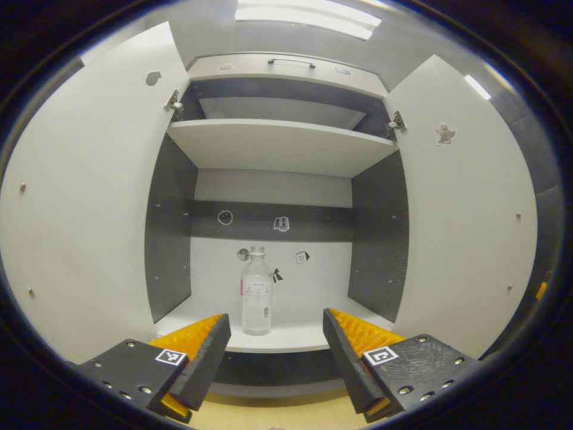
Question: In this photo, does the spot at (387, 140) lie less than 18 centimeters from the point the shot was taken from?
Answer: No.

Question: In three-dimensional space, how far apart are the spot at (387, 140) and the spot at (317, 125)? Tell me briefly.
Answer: That's roughly 17.5 centimeters.

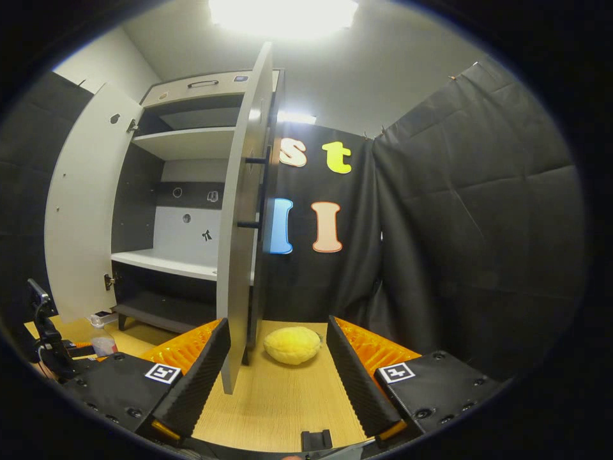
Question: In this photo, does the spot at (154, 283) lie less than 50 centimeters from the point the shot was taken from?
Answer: No.

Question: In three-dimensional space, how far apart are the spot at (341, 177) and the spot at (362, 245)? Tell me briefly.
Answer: That's roughly 45.7 centimeters.

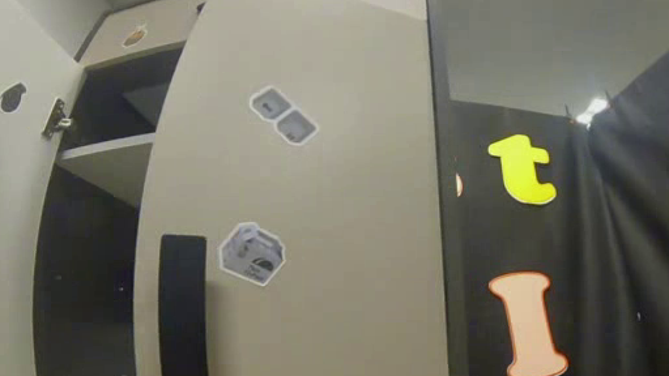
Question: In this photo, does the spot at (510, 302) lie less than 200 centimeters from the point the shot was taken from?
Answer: Yes.

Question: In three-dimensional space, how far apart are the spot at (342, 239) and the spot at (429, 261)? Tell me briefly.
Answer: That's roughly 7.6 centimeters.

